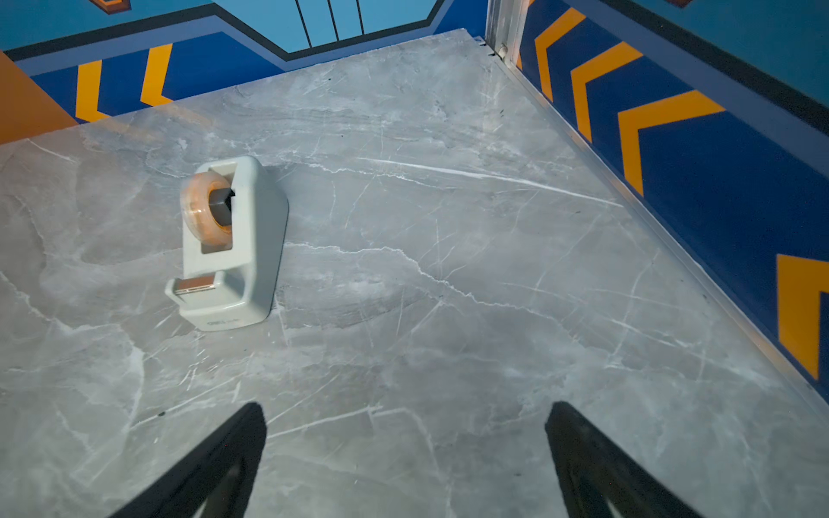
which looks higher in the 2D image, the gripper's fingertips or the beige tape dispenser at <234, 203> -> the beige tape dispenser at <234, 203>
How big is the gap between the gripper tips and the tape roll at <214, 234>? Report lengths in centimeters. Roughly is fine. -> 18cm
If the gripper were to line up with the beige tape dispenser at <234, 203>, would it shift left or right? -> left
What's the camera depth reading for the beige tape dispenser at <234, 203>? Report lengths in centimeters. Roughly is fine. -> 20cm
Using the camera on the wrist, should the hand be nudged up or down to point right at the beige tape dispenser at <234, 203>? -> up
